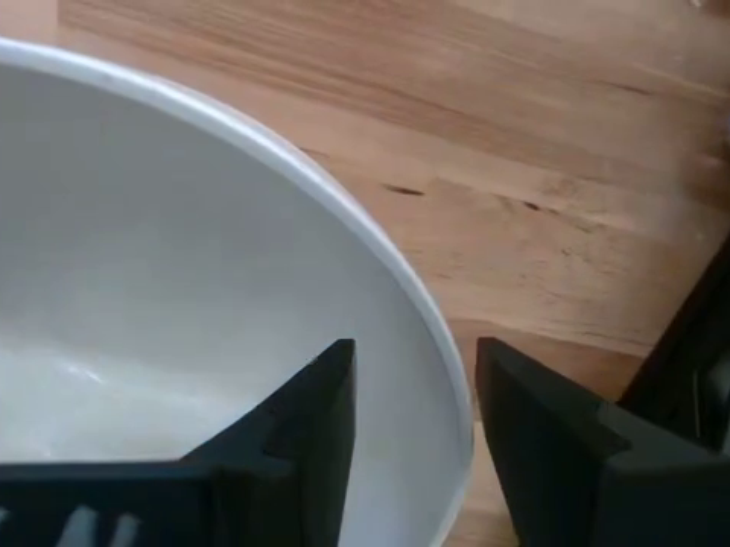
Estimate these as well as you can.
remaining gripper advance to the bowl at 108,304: 1.5in.
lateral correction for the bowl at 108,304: Left 3.5in.
